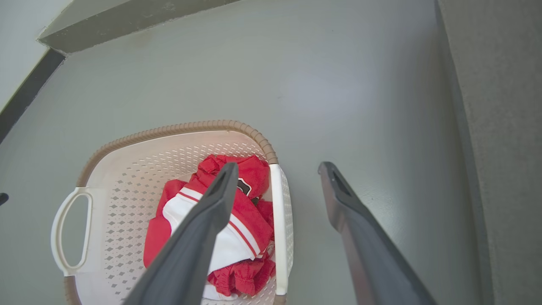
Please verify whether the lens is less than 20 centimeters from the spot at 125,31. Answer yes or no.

no

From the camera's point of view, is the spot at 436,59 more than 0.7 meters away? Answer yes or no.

no

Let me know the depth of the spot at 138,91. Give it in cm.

50.5 centimeters

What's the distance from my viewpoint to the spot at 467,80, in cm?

17.3 centimeters

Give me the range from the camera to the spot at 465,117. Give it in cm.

17.7 centimeters

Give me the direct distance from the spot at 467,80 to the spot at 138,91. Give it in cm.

60.3 centimeters

